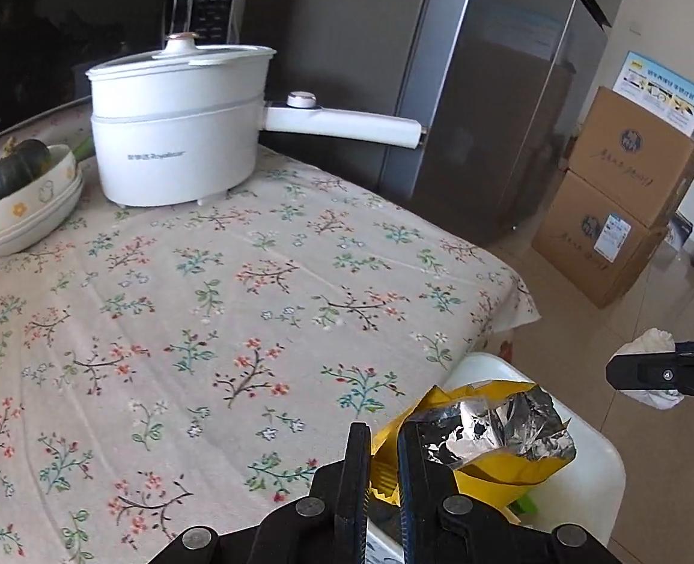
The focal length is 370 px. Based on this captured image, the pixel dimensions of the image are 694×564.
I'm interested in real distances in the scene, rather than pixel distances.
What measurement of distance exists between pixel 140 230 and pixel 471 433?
1.372 feet

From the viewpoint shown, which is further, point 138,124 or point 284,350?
point 138,124

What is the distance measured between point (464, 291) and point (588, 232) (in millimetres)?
920

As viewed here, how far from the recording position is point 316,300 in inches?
13.02

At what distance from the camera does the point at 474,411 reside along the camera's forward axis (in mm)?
110

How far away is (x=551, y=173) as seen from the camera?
49.22 inches

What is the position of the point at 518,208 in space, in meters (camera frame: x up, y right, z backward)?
(0.276, 0.593, -1.185)

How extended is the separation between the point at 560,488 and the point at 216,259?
1.492ft

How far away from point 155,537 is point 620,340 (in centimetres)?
123.0

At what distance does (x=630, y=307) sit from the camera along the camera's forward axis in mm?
1080

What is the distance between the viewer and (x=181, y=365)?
257 mm

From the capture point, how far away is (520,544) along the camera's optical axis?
0.057 meters

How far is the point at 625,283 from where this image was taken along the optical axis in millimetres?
996

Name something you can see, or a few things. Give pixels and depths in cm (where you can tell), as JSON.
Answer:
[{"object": "white bin", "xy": [600, 463], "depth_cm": 27.5}, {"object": "floral cloth", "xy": [155, 325], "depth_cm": 28.4}, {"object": "grey fridge", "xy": [486, 84], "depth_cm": 58.2}, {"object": "tissue", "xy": [648, 343]}, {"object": "white electric pot", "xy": [179, 127], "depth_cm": 35.9}, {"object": "microwave", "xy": [83, 36]}]

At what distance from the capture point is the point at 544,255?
117.7 centimetres

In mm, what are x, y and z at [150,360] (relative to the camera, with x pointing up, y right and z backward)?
(-55, -156, -256)

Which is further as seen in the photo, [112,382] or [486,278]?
[486,278]

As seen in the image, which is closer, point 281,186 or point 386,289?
point 386,289
